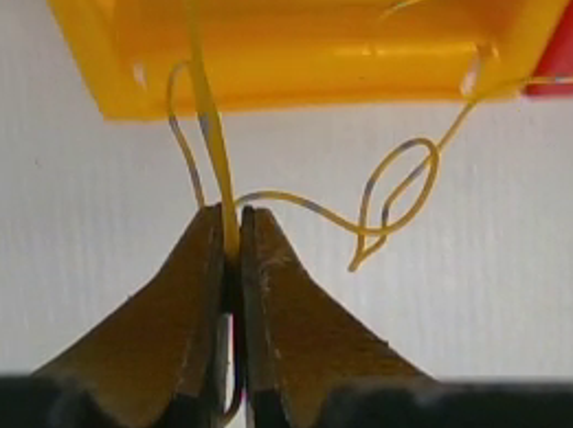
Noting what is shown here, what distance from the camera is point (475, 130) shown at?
28.3cm

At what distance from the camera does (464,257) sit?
296 mm

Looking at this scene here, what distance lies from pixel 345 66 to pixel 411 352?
11.7cm

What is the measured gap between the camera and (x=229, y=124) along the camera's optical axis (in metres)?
0.277

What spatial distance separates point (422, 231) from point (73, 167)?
11.7 centimetres

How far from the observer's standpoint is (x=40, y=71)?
10.53 inches

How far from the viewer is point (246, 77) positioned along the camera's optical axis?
0.232 m

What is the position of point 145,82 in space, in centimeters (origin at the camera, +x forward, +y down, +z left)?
(22.9, -3.6, 3.8)

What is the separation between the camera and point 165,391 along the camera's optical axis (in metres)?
0.074

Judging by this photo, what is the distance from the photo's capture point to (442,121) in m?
0.281

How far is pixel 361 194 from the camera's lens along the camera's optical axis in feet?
0.942

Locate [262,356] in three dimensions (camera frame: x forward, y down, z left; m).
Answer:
(0.085, 0.014, 0.002)

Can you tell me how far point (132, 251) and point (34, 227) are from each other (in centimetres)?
3.4

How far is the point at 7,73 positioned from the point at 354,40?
0.114 meters

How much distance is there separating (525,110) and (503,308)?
6.9 cm

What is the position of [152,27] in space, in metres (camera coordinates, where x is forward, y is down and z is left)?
(0.250, -0.055, 0.040)

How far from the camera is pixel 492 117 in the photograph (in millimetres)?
282
